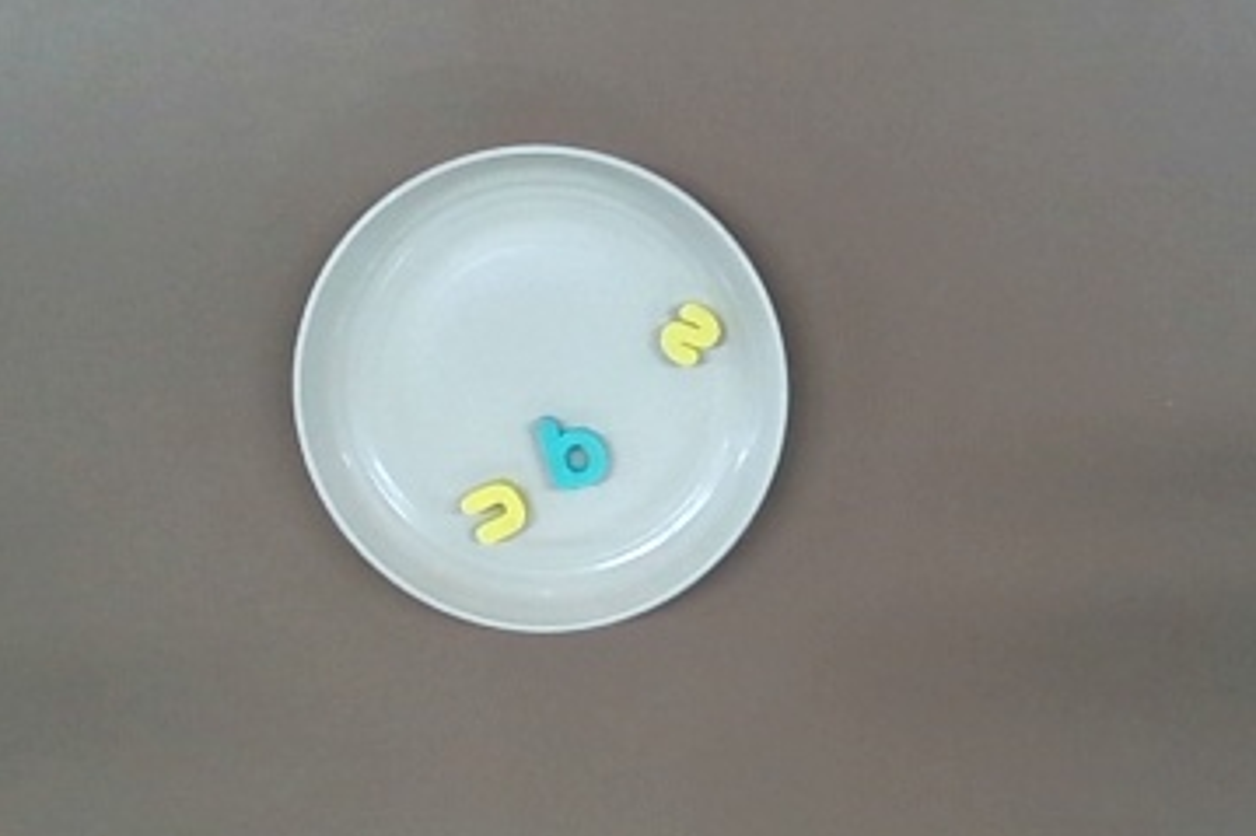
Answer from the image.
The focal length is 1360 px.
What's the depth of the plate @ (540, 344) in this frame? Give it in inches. About 22.0 in
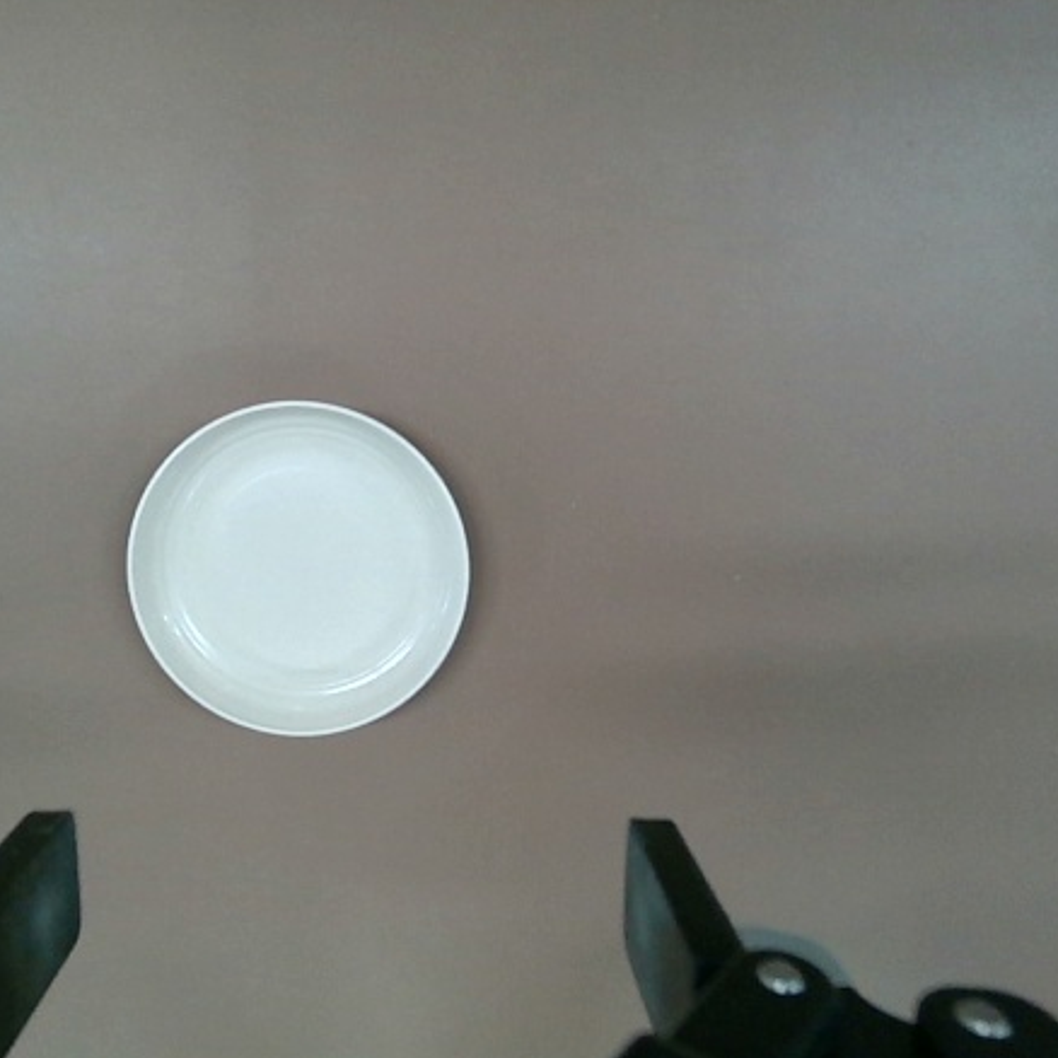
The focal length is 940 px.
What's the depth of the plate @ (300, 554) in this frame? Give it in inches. About 22.0 in
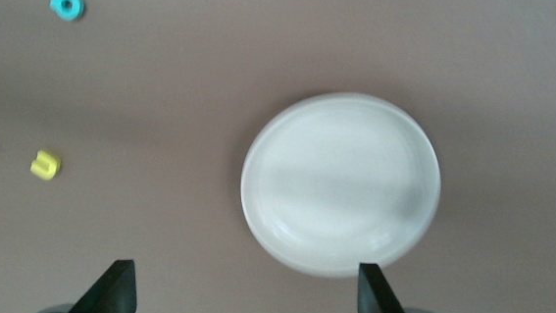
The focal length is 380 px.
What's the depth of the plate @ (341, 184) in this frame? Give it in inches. About 15.7 in
